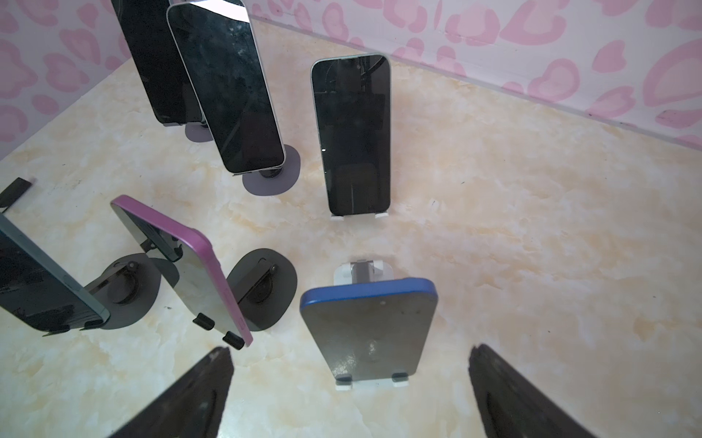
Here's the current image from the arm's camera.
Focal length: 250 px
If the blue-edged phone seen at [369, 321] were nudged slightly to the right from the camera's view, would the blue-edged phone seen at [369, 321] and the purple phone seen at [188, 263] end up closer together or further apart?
Further apart
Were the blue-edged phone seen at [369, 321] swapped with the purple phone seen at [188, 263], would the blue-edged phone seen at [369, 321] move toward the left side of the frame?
Yes
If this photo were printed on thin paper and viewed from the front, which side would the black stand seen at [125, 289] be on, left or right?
Left
